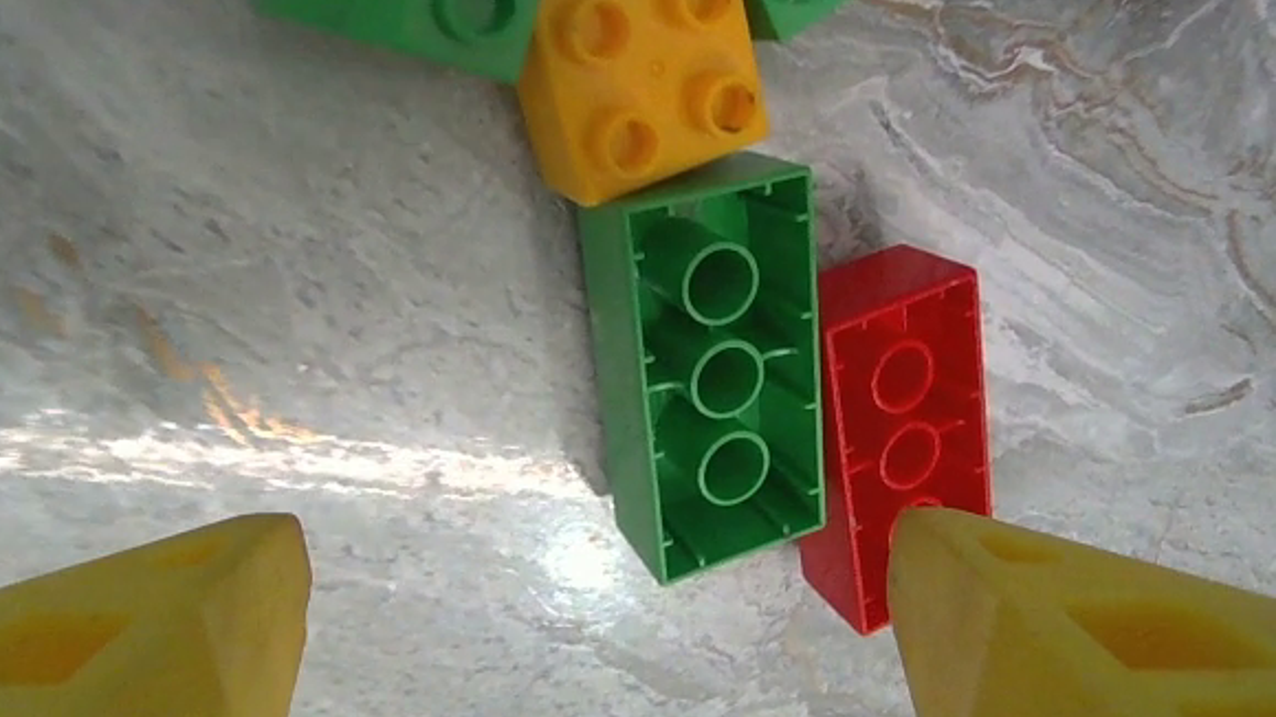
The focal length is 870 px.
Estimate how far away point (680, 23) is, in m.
0.12
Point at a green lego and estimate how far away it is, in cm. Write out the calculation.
Pixel: (700, 265)
Opposite edges: (598, 379), (817, 355)
Apparent span = sqrt((817 - 598)**2 + (379 - 355)**2) = 220 px
True span ~ 3.6 cm
Depth = focal length * true span / apparent span = 870 * 3.6 / 220 = 14.2 cm
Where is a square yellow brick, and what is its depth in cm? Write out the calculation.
Pixel: (639, 89)
Opposite edges: (523, 107), (748, 38)
Apparent span = sqrt((748 - 523)**2 + (107 - 38)**2) = 235 px
True span ~ 3.4 cm
Depth = focal length * true span / apparent span = 870 * 3.4 / 235 = 12.6 cm
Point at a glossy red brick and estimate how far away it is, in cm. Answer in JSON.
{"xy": [903, 333], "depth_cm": 14.8}
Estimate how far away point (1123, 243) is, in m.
0.19
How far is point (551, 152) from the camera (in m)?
0.13
